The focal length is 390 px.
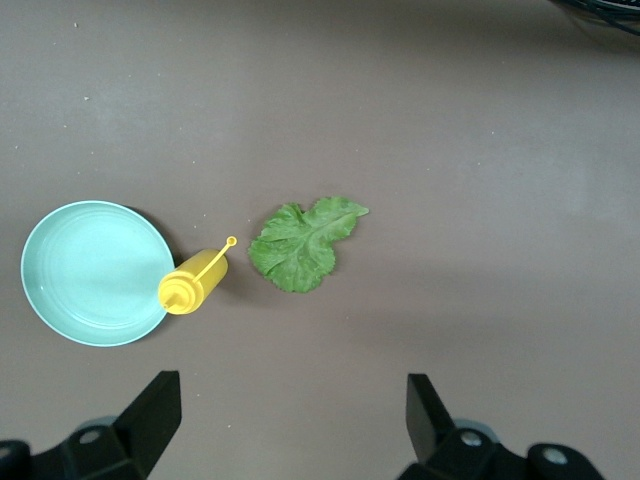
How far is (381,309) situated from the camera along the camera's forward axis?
1.849 ft

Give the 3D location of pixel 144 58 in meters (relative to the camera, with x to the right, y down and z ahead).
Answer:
(-0.229, -0.236, 0.494)

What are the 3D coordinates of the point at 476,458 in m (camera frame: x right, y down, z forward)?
(0.039, 0.055, 0.096)

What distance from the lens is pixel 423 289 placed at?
563mm

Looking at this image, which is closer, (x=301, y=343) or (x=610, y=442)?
(x=301, y=343)

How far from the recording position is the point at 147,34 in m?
0.49

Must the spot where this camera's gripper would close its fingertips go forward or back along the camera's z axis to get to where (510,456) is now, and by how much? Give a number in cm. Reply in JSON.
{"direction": "back", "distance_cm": 5.9}

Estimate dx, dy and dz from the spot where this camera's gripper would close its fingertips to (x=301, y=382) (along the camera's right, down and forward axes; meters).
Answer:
(-0.021, 0.149, 0.410)

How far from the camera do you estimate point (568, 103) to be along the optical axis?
21.08 inches

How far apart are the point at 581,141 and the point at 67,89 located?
0.70 meters

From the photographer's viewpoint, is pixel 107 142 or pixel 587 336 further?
pixel 587 336

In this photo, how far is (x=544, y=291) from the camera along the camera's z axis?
0.57 metres

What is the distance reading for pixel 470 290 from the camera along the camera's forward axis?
56.8 cm

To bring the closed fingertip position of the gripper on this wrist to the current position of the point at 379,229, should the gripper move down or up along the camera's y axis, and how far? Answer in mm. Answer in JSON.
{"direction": "up", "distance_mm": 77}

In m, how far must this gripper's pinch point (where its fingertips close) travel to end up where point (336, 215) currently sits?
0.38

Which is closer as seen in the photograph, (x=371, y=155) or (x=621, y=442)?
(x=371, y=155)

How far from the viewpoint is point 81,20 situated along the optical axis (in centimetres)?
48.3

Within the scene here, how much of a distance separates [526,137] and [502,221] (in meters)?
0.12

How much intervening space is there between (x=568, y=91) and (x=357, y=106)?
0.974ft

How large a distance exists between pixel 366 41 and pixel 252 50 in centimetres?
15.0

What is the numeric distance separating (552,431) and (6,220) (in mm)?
862

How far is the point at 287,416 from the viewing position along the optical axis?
1.907 feet

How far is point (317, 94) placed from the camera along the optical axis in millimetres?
513

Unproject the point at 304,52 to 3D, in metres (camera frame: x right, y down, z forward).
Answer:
(-0.024, -0.248, 0.505)
